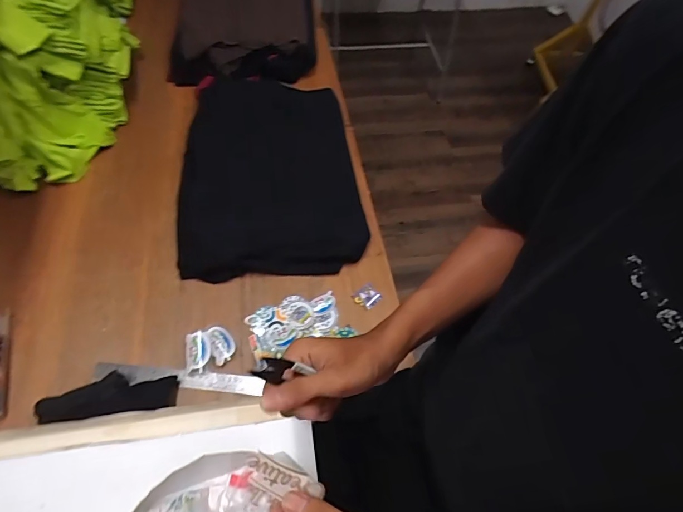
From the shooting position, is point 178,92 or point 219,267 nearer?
point 219,267

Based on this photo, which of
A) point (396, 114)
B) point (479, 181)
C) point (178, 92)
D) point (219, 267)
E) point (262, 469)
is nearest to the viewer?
point (262, 469)

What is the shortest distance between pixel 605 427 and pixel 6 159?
1027 millimetres

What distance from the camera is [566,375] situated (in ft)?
1.334

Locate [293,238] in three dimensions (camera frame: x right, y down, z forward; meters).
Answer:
(-0.098, -0.036, 0.821)

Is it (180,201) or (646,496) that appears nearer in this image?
(646,496)

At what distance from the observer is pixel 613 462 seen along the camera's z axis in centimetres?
36.4

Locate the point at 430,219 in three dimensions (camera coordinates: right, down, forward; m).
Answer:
(0.424, -0.173, 1.893)

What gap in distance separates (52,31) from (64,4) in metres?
0.060

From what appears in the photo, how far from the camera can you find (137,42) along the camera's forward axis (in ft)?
3.404

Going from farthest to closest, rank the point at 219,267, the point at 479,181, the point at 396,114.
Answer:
the point at 396,114, the point at 479,181, the point at 219,267

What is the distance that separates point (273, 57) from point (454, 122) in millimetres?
1493

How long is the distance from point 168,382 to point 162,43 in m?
0.942

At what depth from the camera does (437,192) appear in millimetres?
2006

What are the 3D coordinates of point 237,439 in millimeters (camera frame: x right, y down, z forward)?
(-129, 229, 497)

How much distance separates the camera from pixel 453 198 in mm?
1987

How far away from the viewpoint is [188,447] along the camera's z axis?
0.485 meters

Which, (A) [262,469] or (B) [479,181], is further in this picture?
(B) [479,181]

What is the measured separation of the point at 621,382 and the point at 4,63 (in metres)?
1.047

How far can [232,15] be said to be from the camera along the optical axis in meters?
1.433

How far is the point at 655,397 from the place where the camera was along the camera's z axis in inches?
14.60

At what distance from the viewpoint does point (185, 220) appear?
2.674 ft

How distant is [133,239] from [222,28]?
1.112 metres
